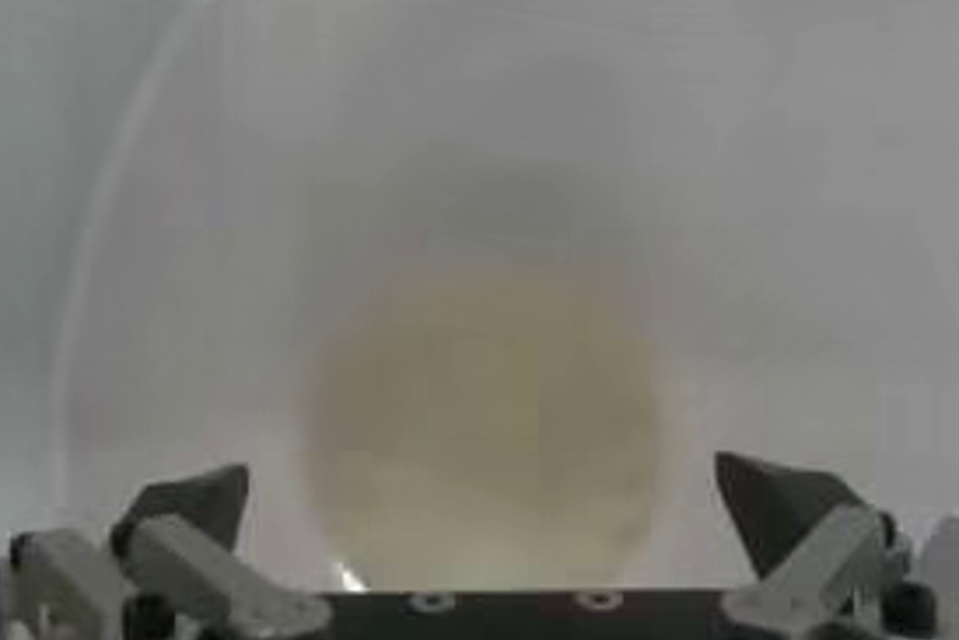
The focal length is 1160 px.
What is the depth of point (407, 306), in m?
0.26
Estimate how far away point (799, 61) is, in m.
0.26
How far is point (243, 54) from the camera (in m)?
0.23
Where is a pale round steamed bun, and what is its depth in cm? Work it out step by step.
Pixel: (484, 407)
Edges: (312, 430), (658, 423)
Span in the image = √((658 - 312)² + (430 - 423)²) = 346 px
Physical span ≈ 8.0 cm
Distance from the camera = focal length × physical span / span in the image = 1160 × 8.0 / 346 = 26.8 cm
